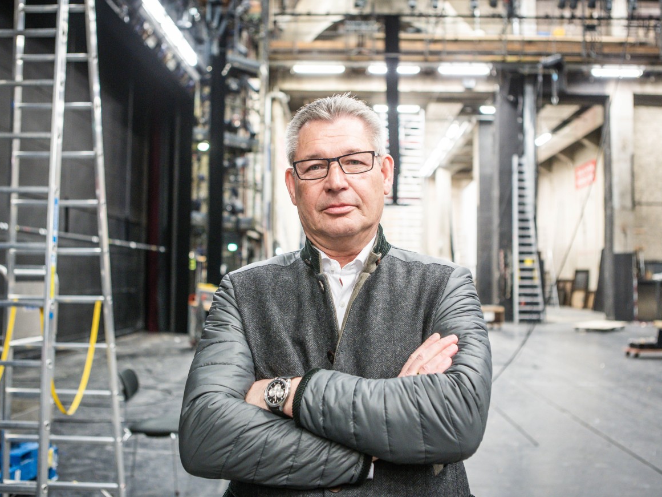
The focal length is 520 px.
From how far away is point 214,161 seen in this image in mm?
8484

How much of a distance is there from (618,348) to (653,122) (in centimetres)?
840

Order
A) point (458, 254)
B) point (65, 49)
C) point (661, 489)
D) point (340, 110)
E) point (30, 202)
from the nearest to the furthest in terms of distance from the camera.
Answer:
1. point (340, 110)
2. point (65, 49)
3. point (30, 202)
4. point (661, 489)
5. point (458, 254)

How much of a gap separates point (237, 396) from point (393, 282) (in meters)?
0.48

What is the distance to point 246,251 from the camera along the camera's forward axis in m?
9.45

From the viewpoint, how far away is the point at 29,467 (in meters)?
2.80

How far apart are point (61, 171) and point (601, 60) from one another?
1144 centimetres

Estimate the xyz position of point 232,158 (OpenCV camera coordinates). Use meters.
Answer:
(-1.78, -1.62, 9.36)

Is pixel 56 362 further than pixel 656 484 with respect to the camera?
Yes

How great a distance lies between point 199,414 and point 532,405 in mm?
4749

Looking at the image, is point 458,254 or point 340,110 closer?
point 340,110

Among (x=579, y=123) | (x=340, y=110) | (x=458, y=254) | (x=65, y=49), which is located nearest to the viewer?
(x=340, y=110)

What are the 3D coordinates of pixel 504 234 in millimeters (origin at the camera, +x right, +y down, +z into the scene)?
(4492, -355, 13639)

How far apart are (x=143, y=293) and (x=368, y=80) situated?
740 centimetres

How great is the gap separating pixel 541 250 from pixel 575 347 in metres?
11.1

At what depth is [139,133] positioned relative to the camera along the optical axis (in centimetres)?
1072

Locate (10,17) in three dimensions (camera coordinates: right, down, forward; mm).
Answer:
(-4024, -2892, 6470)

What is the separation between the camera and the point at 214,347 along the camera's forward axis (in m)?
1.31

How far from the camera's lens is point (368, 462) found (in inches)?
44.4

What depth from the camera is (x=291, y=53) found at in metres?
12.2

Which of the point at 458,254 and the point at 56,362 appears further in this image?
the point at 458,254

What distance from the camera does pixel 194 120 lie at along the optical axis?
1015cm

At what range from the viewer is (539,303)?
13.1 m
